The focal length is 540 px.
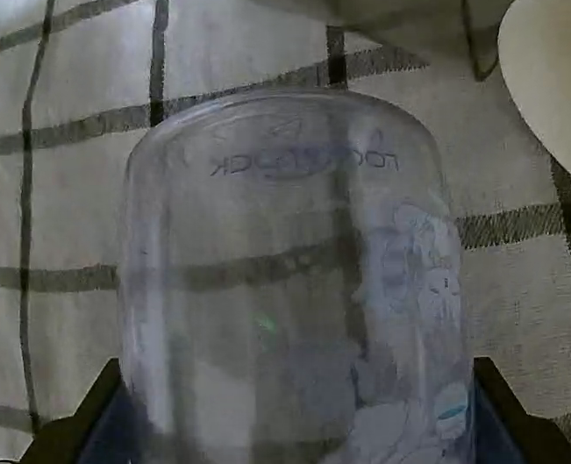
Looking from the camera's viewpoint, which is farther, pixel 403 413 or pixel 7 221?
pixel 7 221

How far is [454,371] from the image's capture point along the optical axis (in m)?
0.090

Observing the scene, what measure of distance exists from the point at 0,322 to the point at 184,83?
0.112 meters

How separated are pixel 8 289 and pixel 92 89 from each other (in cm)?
8.0

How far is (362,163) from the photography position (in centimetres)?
9.1

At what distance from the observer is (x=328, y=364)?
8.3cm

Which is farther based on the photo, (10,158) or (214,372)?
(10,158)

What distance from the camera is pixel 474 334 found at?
125mm

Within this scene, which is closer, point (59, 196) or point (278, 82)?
point (278, 82)

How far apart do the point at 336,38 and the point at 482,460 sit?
0.390 ft

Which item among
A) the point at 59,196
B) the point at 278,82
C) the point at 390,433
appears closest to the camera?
the point at 390,433

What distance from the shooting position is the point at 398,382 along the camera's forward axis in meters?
0.084

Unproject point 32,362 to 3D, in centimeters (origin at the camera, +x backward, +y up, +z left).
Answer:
(-17.3, -4.6, 8.9)

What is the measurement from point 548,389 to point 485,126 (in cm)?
6.9

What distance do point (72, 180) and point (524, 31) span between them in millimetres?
149

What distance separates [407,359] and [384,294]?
0.038ft

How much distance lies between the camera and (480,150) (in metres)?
0.132

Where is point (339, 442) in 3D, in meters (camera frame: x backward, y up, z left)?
(-0.080, -0.033, -0.008)

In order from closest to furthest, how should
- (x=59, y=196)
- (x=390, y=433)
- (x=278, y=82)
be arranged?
(x=390, y=433)
(x=278, y=82)
(x=59, y=196)

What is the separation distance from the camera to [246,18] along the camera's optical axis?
163 millimetres

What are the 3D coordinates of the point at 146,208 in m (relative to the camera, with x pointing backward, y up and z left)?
(-0.097, 0.004, 0.025)

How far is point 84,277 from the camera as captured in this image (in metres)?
0.169

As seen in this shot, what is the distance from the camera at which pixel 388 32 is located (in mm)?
138
